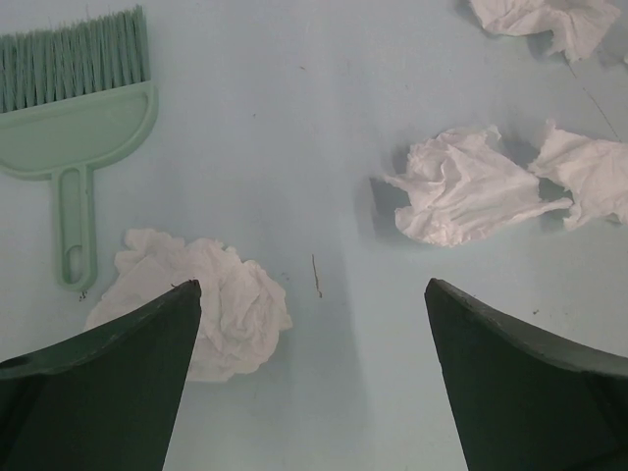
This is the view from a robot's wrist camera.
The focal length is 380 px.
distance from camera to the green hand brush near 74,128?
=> 9.9 inches
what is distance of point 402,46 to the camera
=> 10.3 inches
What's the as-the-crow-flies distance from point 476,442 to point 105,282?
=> 8.3 inches
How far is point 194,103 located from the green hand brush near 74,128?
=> 3.2 inches
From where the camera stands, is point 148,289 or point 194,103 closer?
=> Point 148,289
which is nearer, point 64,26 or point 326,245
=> Point 326,245
